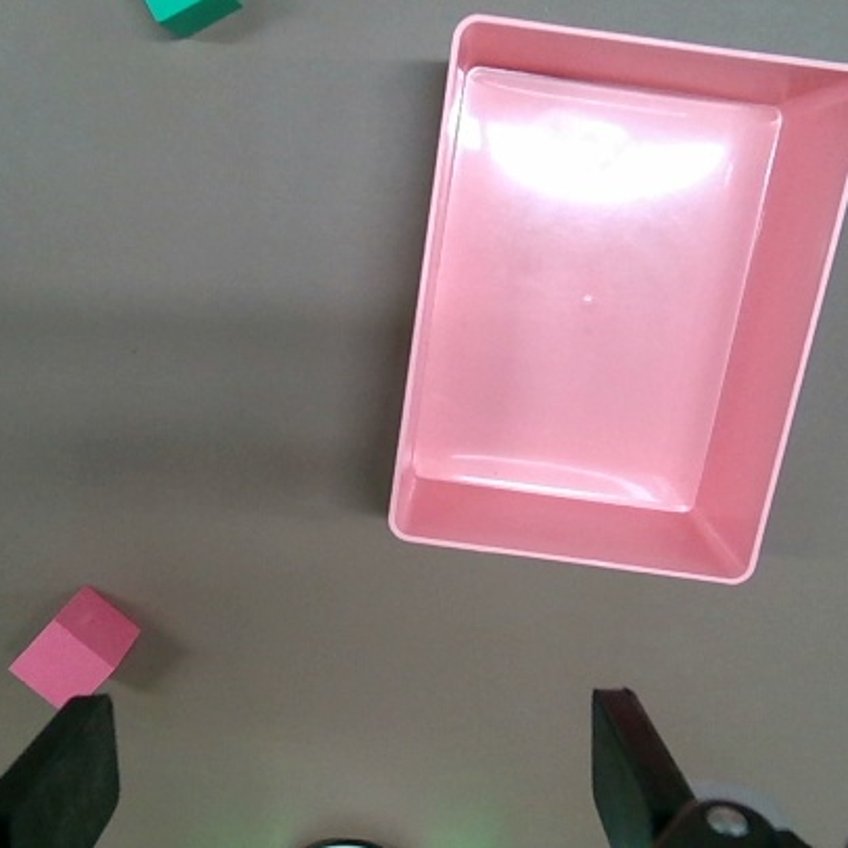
[request] Is the pink bin located at 642,195 broader than 10 cm?
Options: Yes | No
[reply] Yes
[request] With the gripper camera fixed, should the pink bin located at 642,195 be shifted right or left to centre it horizontally?
Options: left | right
[reply] left
